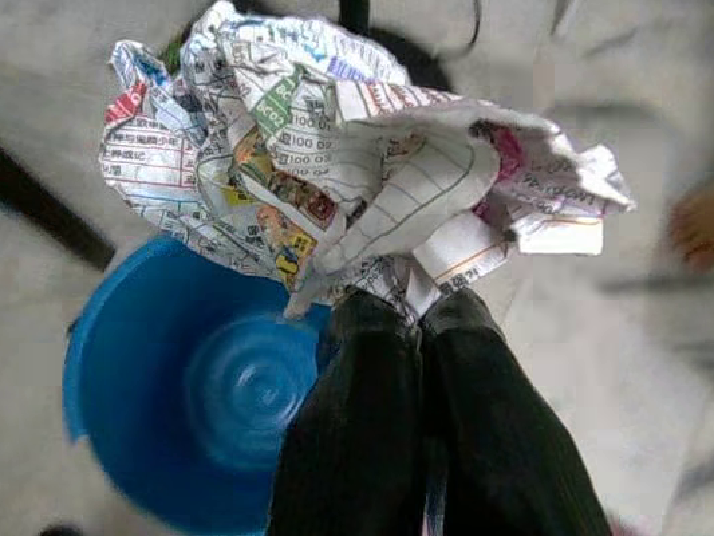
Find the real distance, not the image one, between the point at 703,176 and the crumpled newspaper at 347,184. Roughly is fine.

Roughly 90 cm.

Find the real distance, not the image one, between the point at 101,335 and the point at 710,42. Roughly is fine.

Roughly 95 cm.

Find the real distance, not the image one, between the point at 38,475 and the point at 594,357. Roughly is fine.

Roughly 69 cm.

